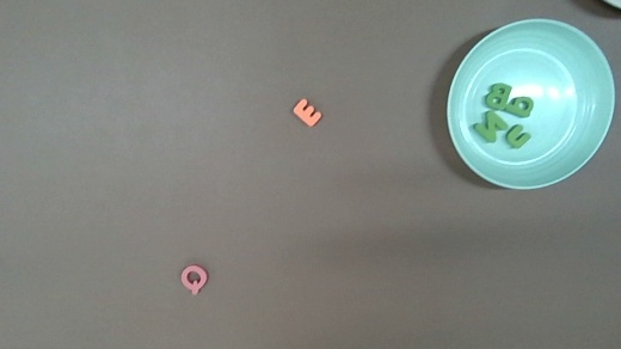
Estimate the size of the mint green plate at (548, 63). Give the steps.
True span: about 19.8 cm
Edges: (531, 19), (531, 188)
Span in the image = 188 - 19 = 169 px
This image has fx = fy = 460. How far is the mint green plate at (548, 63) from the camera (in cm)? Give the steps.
Depth = focal length * true span / span in the image = 460 * 19.8 / 169 = 53.9 cm
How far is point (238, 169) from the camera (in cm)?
59.0
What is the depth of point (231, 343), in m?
0.626
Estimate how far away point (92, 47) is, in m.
0.569
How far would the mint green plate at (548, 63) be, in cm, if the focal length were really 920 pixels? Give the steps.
Depth = focal length * true span / span in the image = 920 * 19.8 / 169 = 107.8 cm
